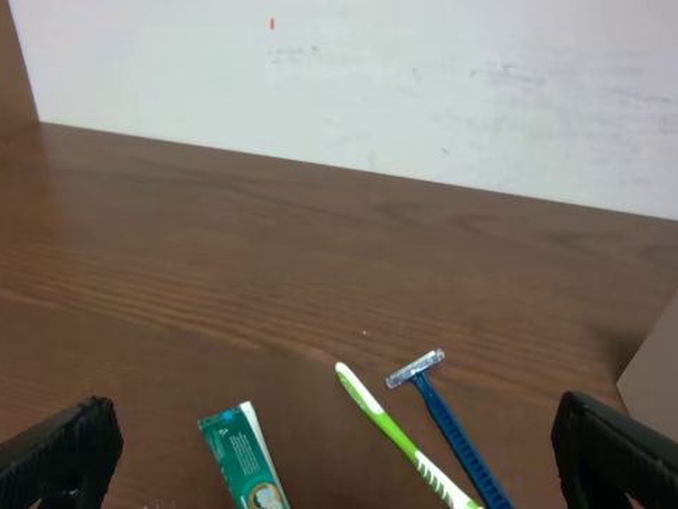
Point 387,144 has a depth from the camera of 593 mm.
The distance from the camera to point 397,263 is 443 mm.
Of point 658,167 and point 201,457, the one with the larger depth is point 658,167.
From point 298,337 to point 658,167 it is 488 mm.
Seen from the camera, point 215,267 lies at a depth of 408 mm.
From the camera's viewpoint, the closer of point 298,337 and point 552,127 is point 298,337.
